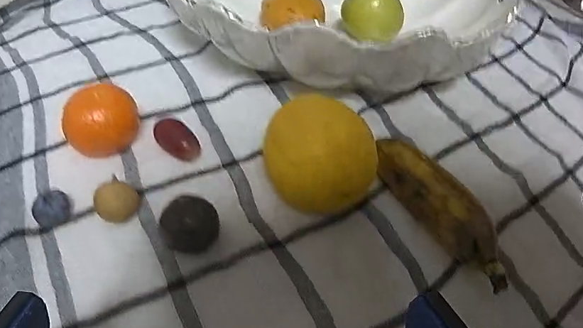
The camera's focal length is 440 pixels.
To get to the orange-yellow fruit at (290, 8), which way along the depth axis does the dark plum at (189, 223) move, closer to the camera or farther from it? farther
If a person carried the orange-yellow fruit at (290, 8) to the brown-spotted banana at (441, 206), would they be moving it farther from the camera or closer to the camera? closer
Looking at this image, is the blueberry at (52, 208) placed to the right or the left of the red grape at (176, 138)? left
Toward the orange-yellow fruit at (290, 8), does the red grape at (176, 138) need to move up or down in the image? up
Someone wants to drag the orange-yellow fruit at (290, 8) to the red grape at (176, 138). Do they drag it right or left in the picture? left
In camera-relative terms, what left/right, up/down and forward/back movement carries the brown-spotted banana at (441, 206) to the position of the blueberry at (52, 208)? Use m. 0.192 metres left, then 0.003 metres down, then 0.023 metres forward
